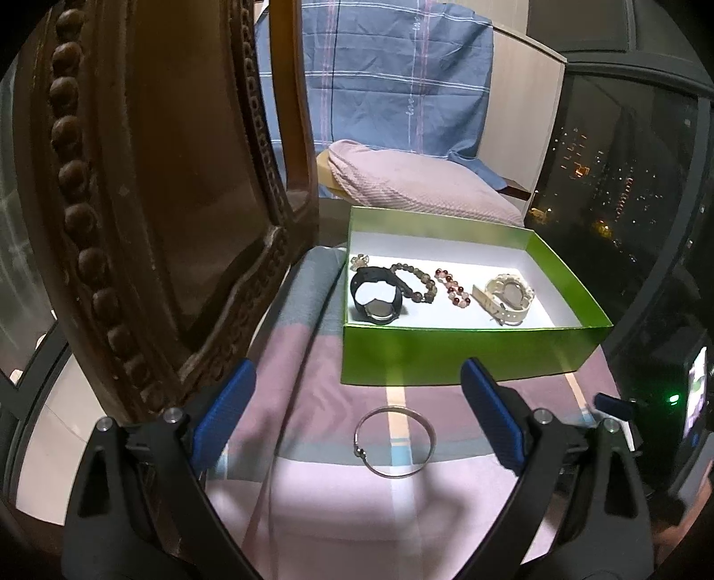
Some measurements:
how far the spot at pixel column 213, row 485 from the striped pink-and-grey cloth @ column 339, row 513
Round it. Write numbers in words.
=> Eight centimetres
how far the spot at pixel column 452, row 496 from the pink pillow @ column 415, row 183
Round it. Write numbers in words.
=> Forty-two centimetres
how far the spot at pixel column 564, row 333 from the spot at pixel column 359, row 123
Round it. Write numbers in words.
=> Ninety-two centimetres
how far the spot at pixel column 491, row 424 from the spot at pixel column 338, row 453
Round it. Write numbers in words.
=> Thirteen centimetres
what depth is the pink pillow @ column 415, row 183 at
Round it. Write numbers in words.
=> Forty-two centimetres
